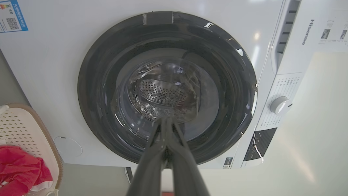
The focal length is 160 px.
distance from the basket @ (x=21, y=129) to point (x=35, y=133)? approx. 36 mm
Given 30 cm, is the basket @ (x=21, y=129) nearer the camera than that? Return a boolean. false
